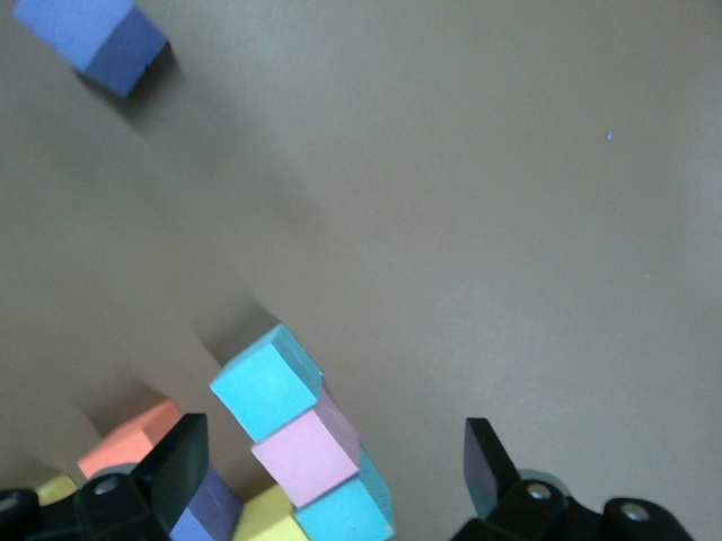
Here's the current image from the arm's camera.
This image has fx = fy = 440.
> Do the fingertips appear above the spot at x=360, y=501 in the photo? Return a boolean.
true
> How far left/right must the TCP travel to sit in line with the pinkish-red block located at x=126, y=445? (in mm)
173 mm to the left
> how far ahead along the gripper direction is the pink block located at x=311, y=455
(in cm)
16.4 cm
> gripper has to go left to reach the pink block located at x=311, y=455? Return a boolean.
true
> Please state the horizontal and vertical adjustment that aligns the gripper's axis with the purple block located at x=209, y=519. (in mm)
116 mm to the left / 152 mm down
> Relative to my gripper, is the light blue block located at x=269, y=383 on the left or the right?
left
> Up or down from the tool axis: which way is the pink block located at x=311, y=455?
down
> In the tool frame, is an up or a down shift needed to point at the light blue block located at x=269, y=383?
down
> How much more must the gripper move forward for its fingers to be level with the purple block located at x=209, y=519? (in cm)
17.6 cm
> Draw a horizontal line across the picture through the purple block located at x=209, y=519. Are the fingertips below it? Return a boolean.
false
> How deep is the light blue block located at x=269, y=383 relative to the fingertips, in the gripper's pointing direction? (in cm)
16.1 cm
